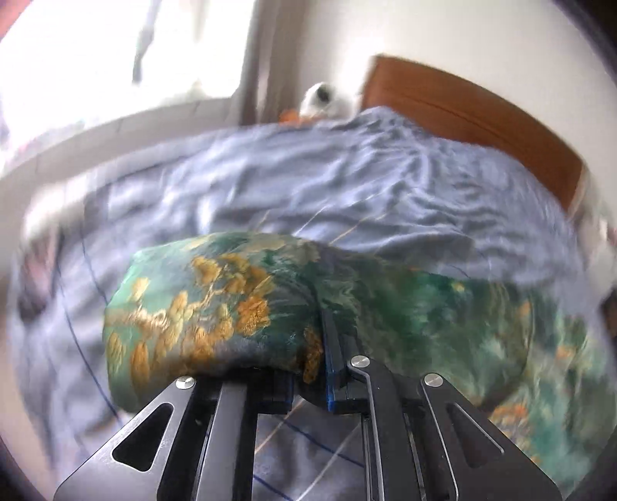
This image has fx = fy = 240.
<question>Can you tell how far point x=448, y=326 is from the camera? No need to be exact.</question>
<answer>About 21 cm</answer>
<question>What's the camera depth reading for point x=462, y=96? No need to be exact.</question>
<answer>About 106 cm</answer>
<question>Relative to the camera, is point x=280, y=387 nearer than point x=387, y=319? True or false?</question>
<answer>True</answer>
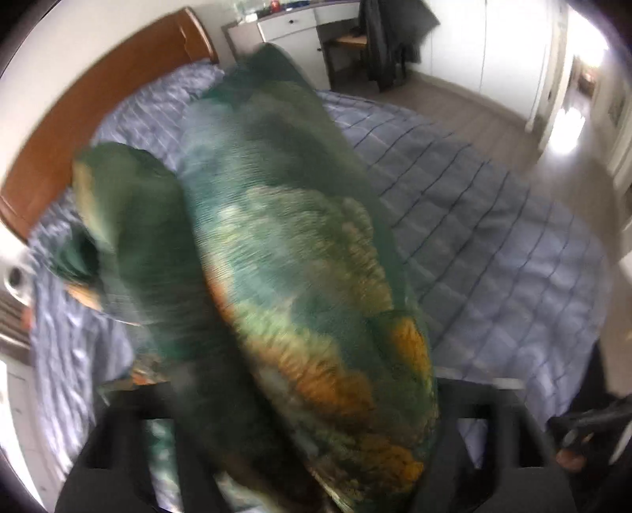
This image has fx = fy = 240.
<question>Can you tell how far point x=439, y=217 is from the camera? No need to be exact.</question>
<answer>About 28 cm</answer>
<question>What's the camera depth reading for point x=443, y=139? No need to be exact.</question>
<answer>About 34 cm</answer>
<question>Relative to the camera, is point x=166, y=159 nearer than point x=474, y=115? True or false?</question>
<answer>True</answer>
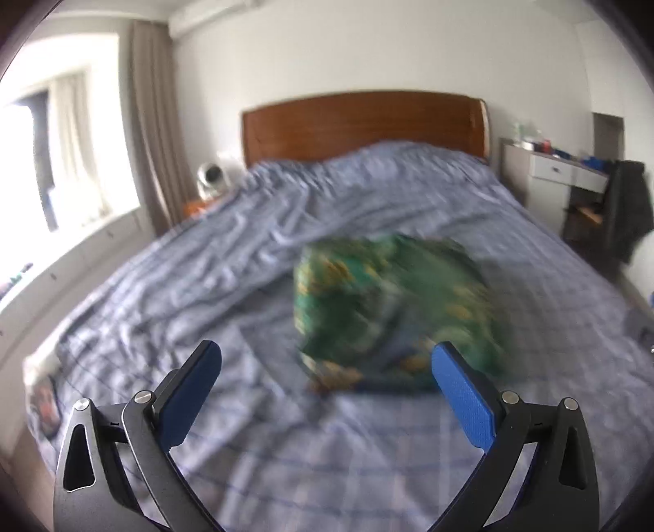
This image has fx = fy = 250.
<question>Can you tell how far point x=528, y=357 is from the camera? No need to be exact.</question>
<answer>About 23 cm</answer>
<question>What's the camera depth reading for point x=499, y=363? No need to be exact.</question>
<answer>About 24 cm</answer>
<question>Relative to the camera, is point x=256, y=284 nearer than point x=119, y=180? True or false?</question>
<answer>True</answer>
